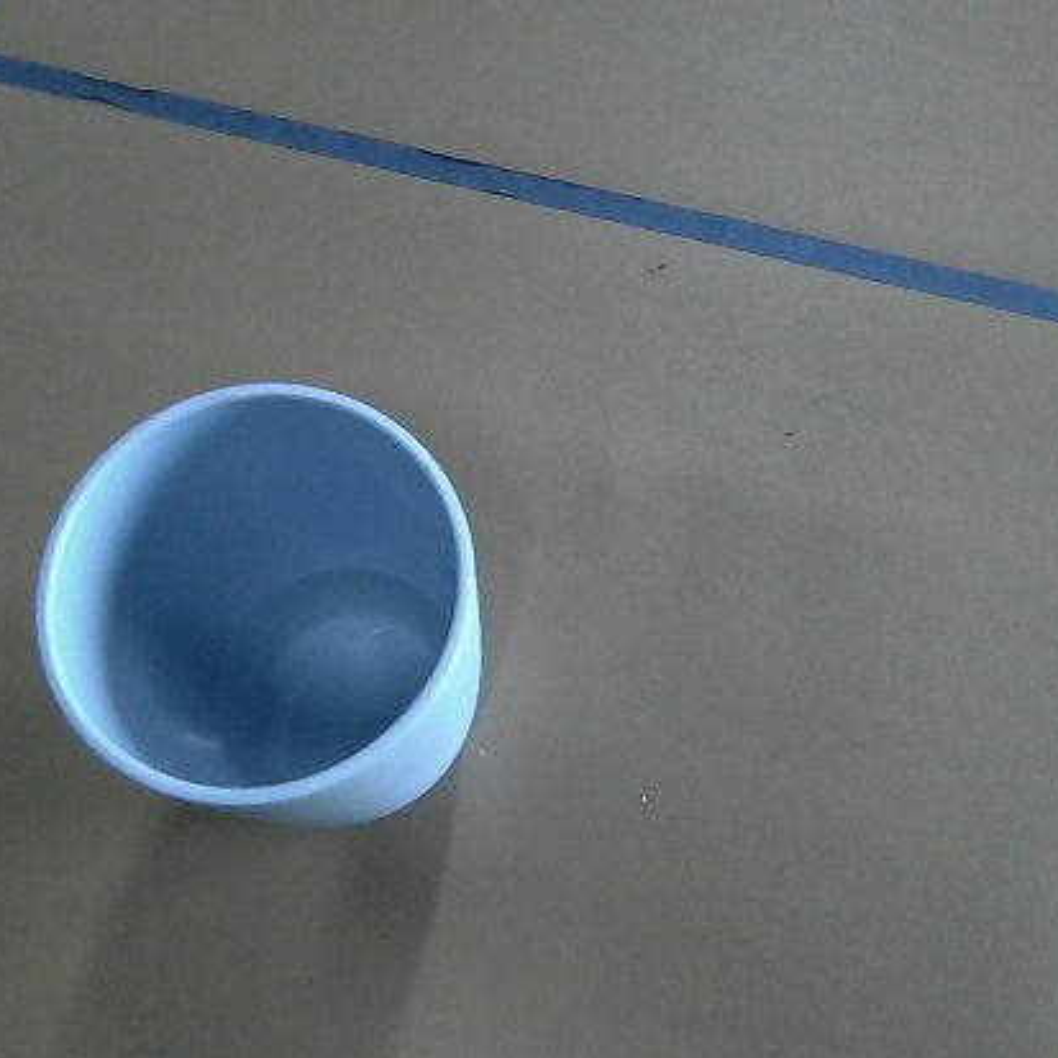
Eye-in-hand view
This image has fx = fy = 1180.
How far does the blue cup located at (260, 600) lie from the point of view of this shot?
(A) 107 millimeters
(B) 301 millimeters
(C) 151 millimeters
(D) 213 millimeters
(B) 301 millimeters
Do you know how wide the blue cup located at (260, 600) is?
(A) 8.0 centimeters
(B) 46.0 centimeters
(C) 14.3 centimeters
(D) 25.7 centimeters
(A) 8.0 centimeters
